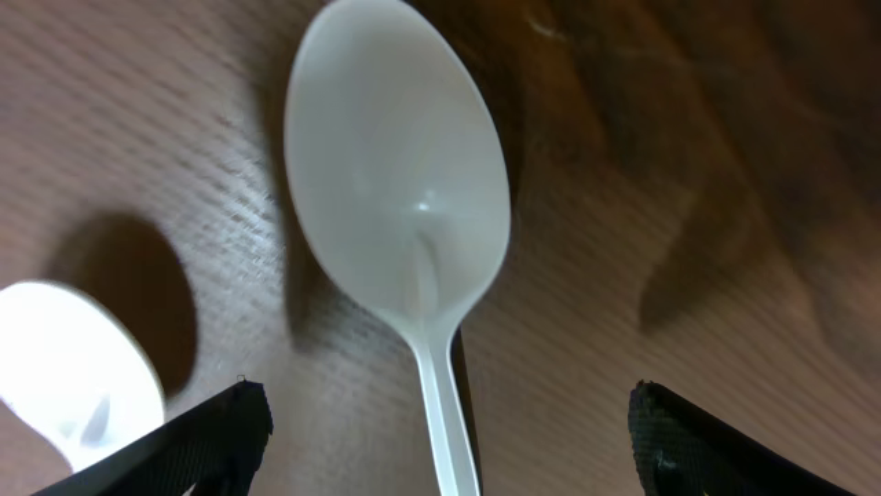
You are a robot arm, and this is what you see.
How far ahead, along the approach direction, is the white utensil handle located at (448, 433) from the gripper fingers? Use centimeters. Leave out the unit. 1.4
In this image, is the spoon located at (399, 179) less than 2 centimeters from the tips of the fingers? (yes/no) No.
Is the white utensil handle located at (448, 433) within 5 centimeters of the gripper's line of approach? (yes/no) Yes.
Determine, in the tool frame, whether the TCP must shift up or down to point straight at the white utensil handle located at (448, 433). down
